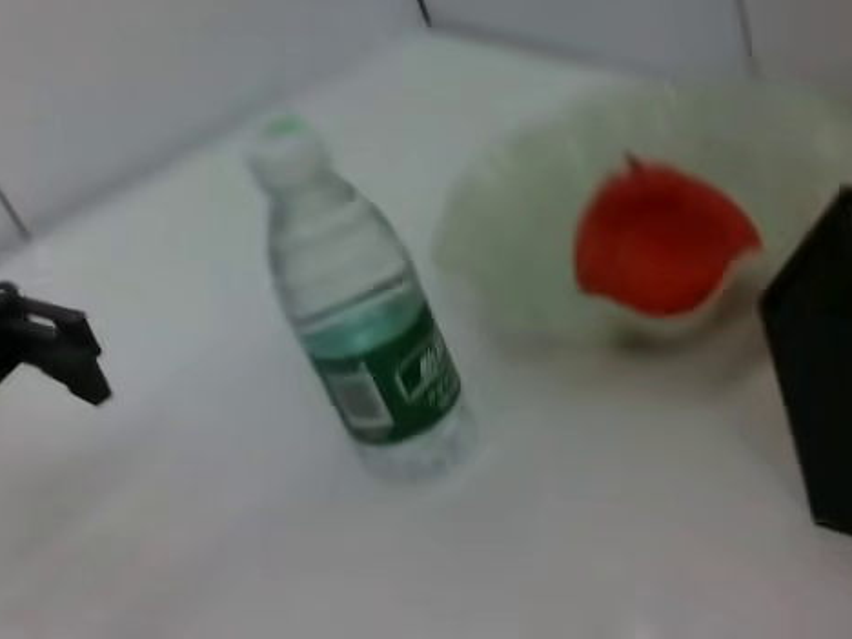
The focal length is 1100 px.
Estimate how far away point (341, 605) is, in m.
0.464
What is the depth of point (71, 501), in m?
0.590
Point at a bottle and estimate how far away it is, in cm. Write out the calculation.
Location: (352, 297)
Edge pixels: (292, 329), (414, 268)
Span in pixels = sqrt((414 - 292)**2 + (329 - 268)**2) = 136 px
Real span ~ 5.9 cm
Distance = focal length * real span / span in pixels = 1100 * 5.9 / 136 = 47.7 cm
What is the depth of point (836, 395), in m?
0.370
